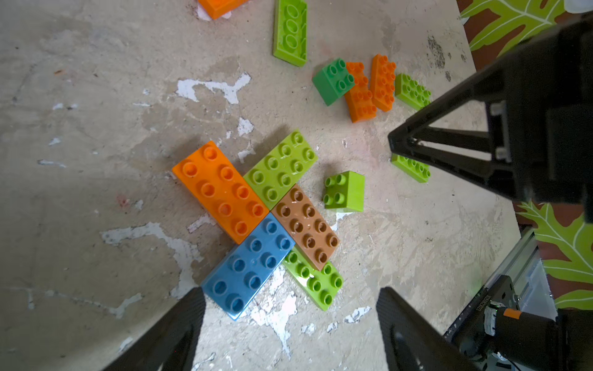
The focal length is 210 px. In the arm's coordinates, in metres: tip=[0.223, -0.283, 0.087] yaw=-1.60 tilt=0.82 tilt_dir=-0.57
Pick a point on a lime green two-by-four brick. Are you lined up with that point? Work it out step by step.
Lime green two-by-four brick: pixel (322, 283)
Going straight down, the gripper lands at: (255, 276)
Offset right in the picture ≈ 0.064 m
Offset up in the picture ≈ -0.014 m
Picture right, in the arm's axes = (cos(yaw), sin(yaw)) = (cos(-1.60), sin(-1.60)) = (-0.029, -1.000)
Picture up, in the arm's axes = (-sin(yaw), cos(yaw)) = (1.000, -0.029)
Move = offset right * picture right + offset up * picture up = 0.064 * (-0.029, -1.000) + (-0.014) * (1.000, -0.029) = (-0.016, -0.064) m
Goal = tip + move = (0.223, -0.283) + (-0.016, -0.064) = (0.207, -0.347) m
Length of the move = sqrt((-0.016)^2 + (-0.064)^2) = 0.066 m
Lined up (within 0.02 m)? 0.066 >= 0.02, so no
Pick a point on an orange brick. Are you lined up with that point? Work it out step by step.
Orange brick: pixel (207, 172)
Going straight down, the gripper lands at: (255, 276)
Offset right in the picture ≈ -0.036 m
Offset up in the picture ≈ 0.066 m
Picture right, in the arm's axes = (cos(yaw), sin(yaw)) = (cos(-1.60), sin(-1.60)) = (-0.029, -1.000)
Picture up, in the arm's axes = (-sin(yaw), cos(yaw)) = (1.000, -0.029)
Move = offset right * picture right + offset up * picture up = -0.036 * (-0.029, -1.000) + 0.066 * (1.000, -0.029) = (0.067, 0.034) m
Goal = tip + move = (0.223, -0.283) + (0.067, 0.034) = (0.290, -0.249) m
Length of the move = sqrt(0.067^2 + 0.034^2) = 0.075 m
Lined up (within 0.02 m)? 0.075 >= 0.02, so no
